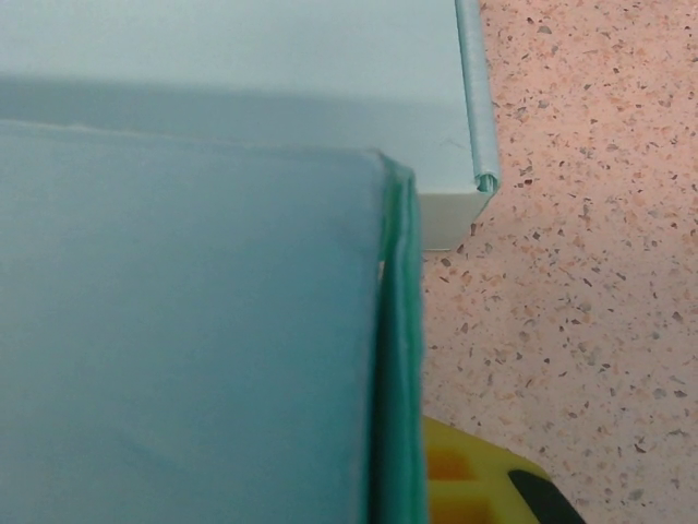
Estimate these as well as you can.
> Work out how far point (432, 333) is from the camera's viewpoint. (Unit: inches) No need to be exact.
5
> Work out how far point (654, 93) is from the camera's viewpoint. (Unit: inches) No need to be exact.
6
> Work out how far point (429, 96) is from the camera's viewpoint. (Unit: inches) No need to be exact.
4
> Work out how far point (510, 69) is from the camera's viewpoint. (Unit: inches) No need to be exact.
6
> Work out how far point (425, 178) is from the camera's viewpoint. (Unit: inches) No need to be exact.
4
> Work out how far point (187, 31) is from the camera's viewpoint. (Unit: inches) No need to be exact.
5
> How far does point (121, 80) lie from the point of view of this shot in inches? No need to be exact.
4
